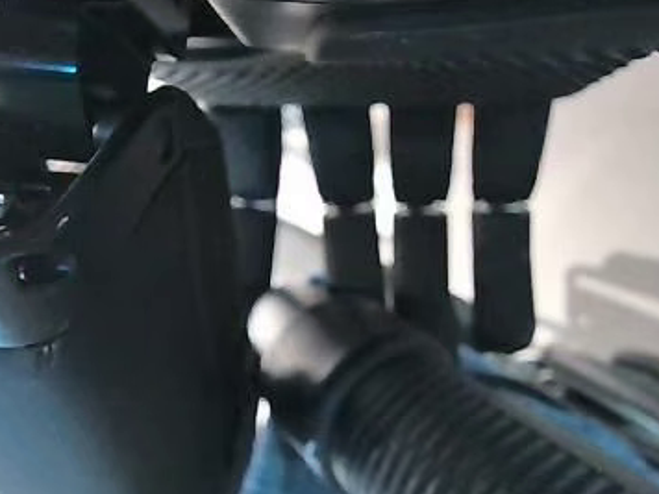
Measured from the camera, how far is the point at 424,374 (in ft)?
0.25

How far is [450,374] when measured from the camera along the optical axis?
7.6 centimetres

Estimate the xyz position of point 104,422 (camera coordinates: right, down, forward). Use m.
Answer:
(-0.025, 0.020, 0.062)

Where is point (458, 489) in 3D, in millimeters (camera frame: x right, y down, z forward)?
(14, 27, 59)

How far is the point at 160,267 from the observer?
6.3cm

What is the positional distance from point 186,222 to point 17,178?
17 mm

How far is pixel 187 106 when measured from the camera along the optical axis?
65 mm

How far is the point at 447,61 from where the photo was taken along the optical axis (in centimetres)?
6.9

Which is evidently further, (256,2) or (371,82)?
(371,82)

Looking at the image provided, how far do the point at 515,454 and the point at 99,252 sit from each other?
4.9 centimetres

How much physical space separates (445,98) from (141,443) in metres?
0.07

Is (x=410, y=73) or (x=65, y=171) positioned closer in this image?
(x=65, y=171)

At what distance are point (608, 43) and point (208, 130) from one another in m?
0.05

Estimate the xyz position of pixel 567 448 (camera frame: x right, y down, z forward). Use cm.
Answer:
(2.7, 2.3, 6.0)

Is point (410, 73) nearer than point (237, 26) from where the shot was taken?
No

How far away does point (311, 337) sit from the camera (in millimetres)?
86

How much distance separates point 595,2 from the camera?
2.23 inches

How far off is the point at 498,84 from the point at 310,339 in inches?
1.88

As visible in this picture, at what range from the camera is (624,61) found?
7.3cm

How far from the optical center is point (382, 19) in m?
0.06
